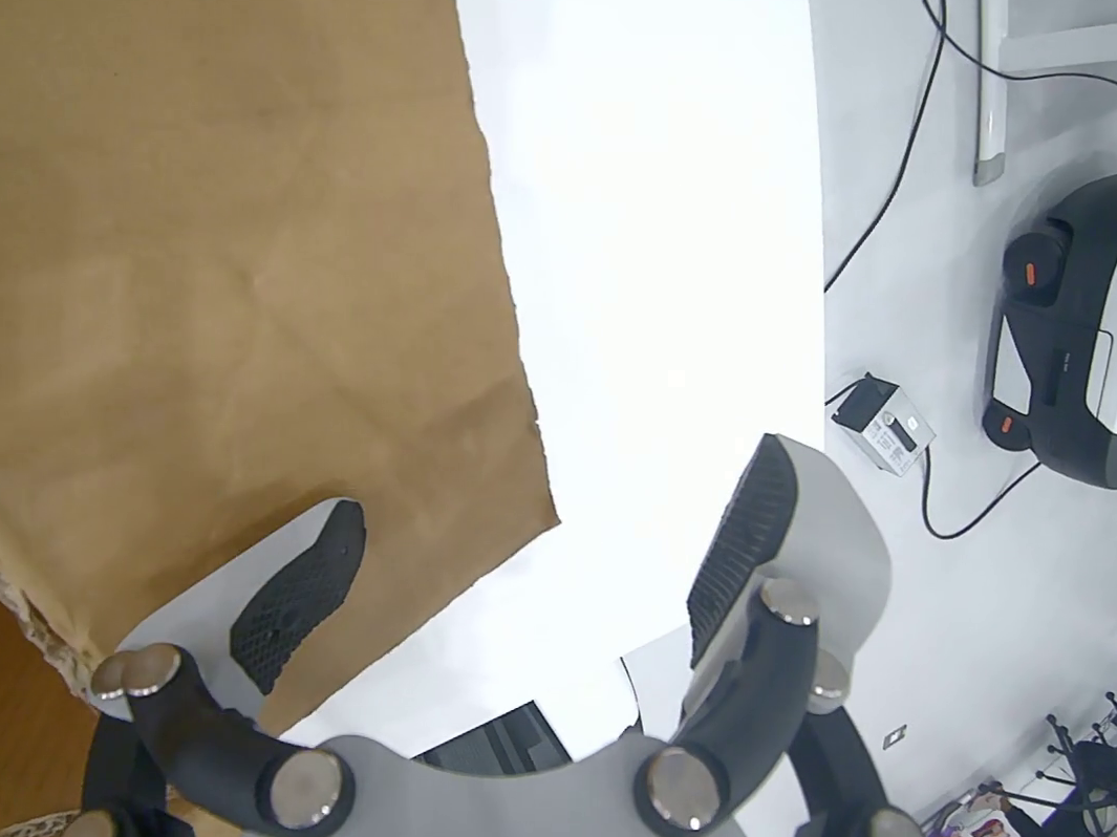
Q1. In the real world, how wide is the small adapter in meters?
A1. 0.147 m

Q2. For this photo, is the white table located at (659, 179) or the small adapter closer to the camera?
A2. The white table

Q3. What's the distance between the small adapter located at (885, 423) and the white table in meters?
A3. 1.055 m

